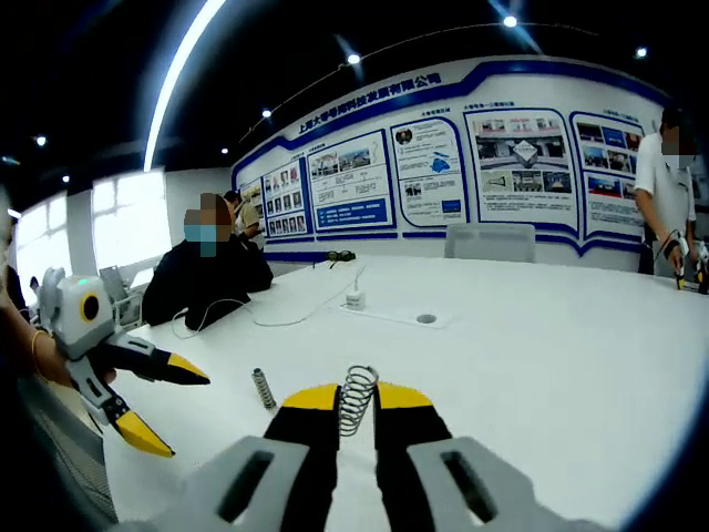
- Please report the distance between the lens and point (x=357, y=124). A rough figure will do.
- ~2.2 metres
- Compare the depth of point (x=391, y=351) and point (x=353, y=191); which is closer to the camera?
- Point (x=391, y=351)
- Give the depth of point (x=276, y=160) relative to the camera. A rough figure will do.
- ~3.2 metres
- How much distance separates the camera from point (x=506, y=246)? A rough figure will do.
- ~0.8 metres
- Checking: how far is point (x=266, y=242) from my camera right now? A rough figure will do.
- ~3.9 metres
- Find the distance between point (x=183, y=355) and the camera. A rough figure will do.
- ~0.4 metres
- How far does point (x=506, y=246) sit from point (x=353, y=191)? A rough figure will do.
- ~2.0 metres
